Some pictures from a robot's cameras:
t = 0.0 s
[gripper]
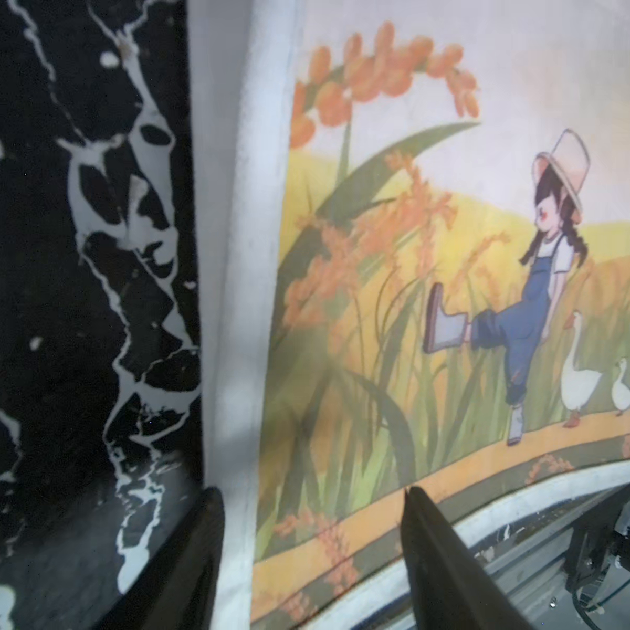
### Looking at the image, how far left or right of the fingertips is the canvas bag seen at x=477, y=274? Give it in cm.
6.2 to the right

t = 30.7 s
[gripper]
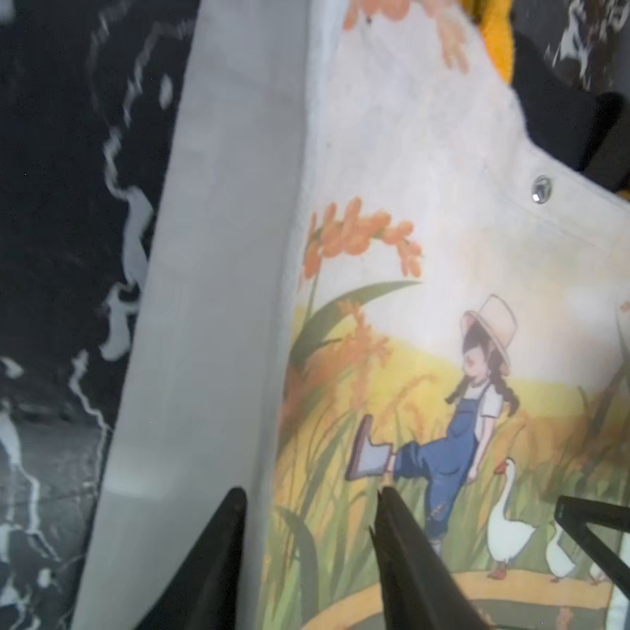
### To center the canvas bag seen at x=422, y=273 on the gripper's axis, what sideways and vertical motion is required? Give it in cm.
4.1 to the right, 3.8 up

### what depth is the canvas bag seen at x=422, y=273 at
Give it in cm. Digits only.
13.5

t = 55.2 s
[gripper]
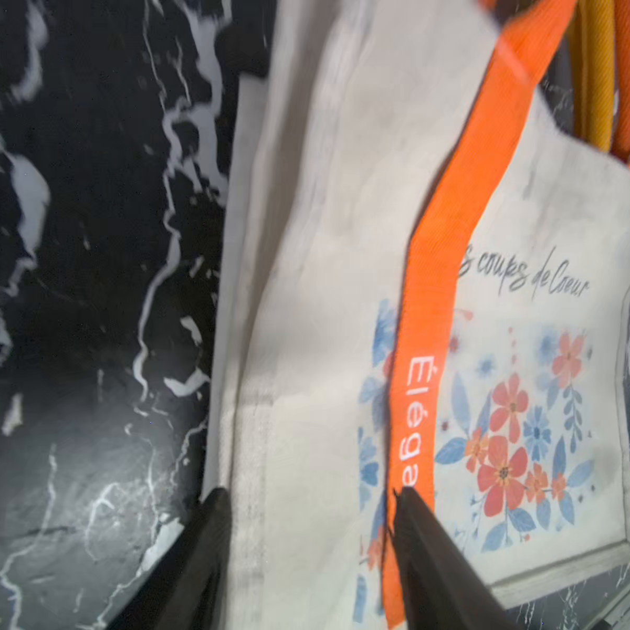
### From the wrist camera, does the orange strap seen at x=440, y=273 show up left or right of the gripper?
right

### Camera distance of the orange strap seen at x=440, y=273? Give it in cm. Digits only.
15.9

